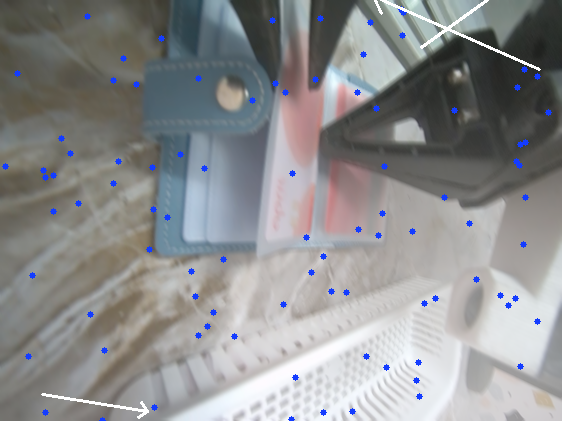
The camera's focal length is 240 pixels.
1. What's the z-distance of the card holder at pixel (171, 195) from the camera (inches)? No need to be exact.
4
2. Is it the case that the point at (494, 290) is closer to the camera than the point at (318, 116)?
Yes.
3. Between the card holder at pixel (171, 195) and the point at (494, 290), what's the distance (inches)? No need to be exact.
5
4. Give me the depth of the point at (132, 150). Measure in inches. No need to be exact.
4
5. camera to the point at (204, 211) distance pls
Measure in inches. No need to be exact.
4
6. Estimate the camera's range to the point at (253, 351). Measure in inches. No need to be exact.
4
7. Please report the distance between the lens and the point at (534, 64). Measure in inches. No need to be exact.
3
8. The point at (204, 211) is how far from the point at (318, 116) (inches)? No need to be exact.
3
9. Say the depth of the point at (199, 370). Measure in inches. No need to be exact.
4
